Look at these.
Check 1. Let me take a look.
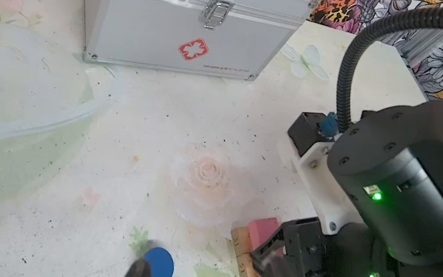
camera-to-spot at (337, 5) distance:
70 cm.
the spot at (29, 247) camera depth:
30 cm.
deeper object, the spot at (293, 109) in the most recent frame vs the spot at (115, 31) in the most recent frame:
The spot at (293, 109) in the most recent frame.
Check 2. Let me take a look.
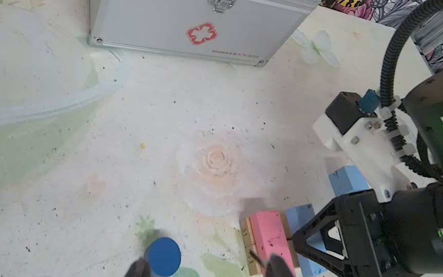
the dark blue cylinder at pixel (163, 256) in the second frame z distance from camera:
32 cm.
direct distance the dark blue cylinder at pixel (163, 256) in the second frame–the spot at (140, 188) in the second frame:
7 cm.
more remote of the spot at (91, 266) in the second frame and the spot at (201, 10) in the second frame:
The spot at (201, 10) in the second frame.
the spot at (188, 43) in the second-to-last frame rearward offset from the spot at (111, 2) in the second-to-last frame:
8 cm.
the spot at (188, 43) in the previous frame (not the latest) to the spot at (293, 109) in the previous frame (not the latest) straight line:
21 cm.
